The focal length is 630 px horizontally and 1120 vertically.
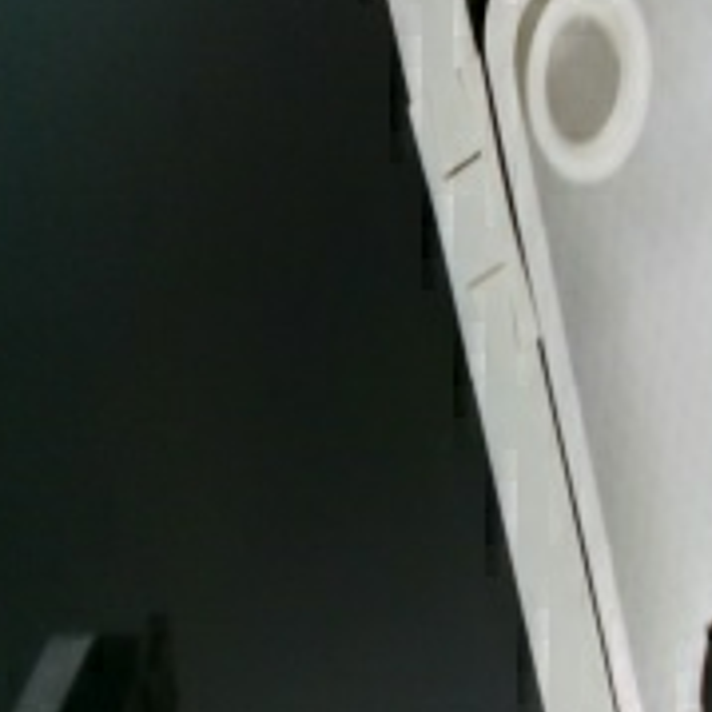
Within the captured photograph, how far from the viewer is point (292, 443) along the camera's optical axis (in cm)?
23.6

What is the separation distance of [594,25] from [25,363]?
221 millimetres

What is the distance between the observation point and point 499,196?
0.183 m

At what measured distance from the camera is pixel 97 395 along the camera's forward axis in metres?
0.252

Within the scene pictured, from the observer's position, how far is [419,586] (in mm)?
233

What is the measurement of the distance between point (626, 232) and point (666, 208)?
0.013 meters

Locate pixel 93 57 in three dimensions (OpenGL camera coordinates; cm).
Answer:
(-9.4, 6.1, -23.4)

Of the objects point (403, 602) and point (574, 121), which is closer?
point (574, 121)

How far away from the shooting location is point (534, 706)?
0.228 meters

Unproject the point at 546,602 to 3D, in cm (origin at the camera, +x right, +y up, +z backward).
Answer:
(6.0, -4.3, -19.4)

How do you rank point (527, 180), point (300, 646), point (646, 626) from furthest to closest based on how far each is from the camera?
point (300, 646) > point (646, 626) > point (527, 180)

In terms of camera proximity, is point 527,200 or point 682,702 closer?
point 527,200

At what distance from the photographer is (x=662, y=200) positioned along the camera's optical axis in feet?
0.645

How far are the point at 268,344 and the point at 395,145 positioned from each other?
6.3 cm

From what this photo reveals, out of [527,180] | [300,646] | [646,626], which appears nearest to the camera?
[527,180]

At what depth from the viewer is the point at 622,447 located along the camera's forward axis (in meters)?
0.208

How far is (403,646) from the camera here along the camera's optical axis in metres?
0.237

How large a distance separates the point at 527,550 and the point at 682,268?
73 millimetres

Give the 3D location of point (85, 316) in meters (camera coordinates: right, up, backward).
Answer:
(-0.103, 0.009, -0.248)

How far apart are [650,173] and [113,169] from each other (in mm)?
188

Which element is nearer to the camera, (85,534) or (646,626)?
(646,626)

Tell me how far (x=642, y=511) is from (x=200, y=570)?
165mm

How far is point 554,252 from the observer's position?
205 millimetres
